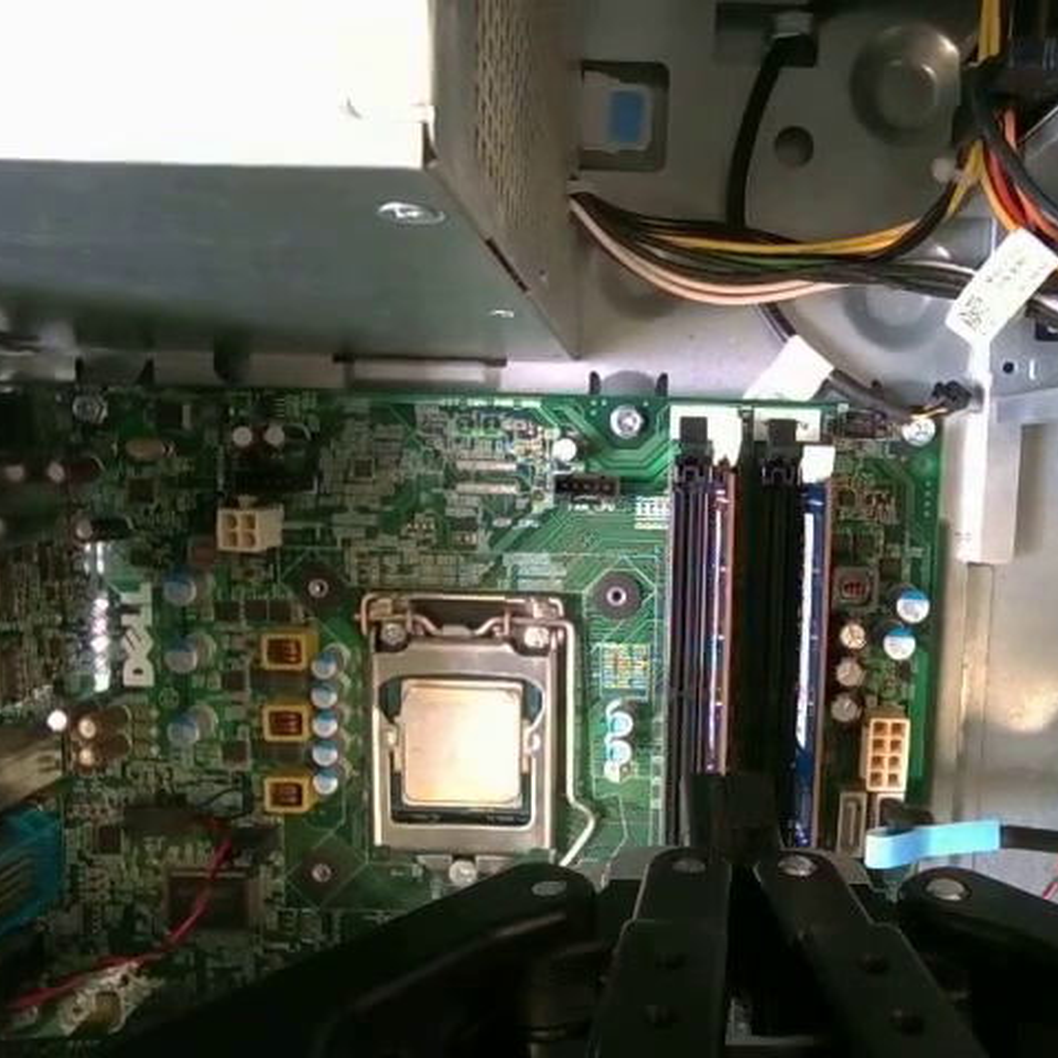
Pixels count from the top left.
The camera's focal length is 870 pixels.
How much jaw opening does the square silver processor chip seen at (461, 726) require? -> about 31 millimetres
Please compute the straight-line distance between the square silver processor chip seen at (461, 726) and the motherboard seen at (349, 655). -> about 34 millimetres
